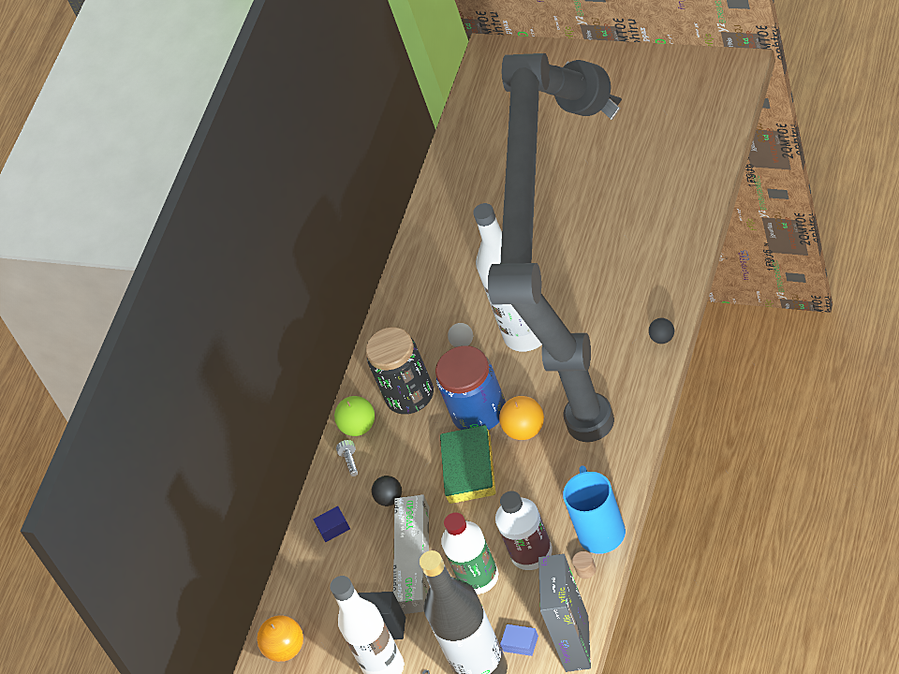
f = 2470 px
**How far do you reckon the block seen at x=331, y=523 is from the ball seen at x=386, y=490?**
About 0.1 metres

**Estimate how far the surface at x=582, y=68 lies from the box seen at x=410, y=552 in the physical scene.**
About 0.8 metres

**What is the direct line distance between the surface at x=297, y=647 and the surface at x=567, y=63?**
About 1.0 metres

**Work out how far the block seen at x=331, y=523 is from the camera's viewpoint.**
About 3.7 metres

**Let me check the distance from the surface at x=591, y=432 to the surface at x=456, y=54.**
About 1.3 metres

